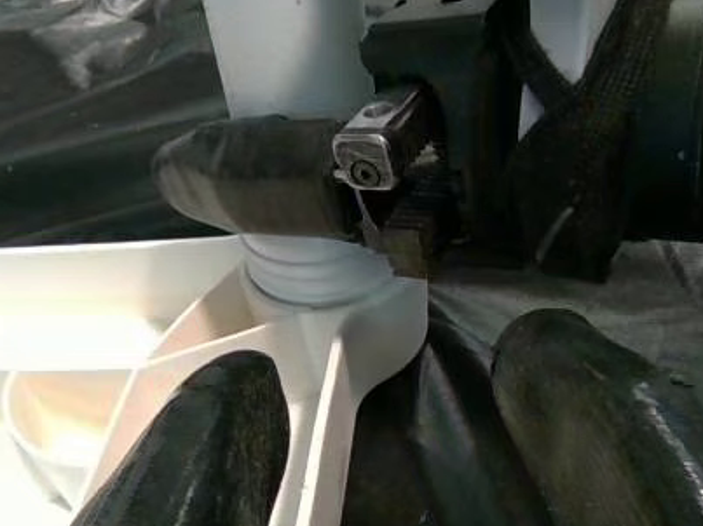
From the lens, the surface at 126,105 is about 0.342 meters away.
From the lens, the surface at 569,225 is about 0.119 meters away.
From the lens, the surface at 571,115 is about 0.116 meters away.
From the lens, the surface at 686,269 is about 0.222 meters away.
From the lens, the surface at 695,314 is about 0.209 meters away.
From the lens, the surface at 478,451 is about 0.179 meters away.
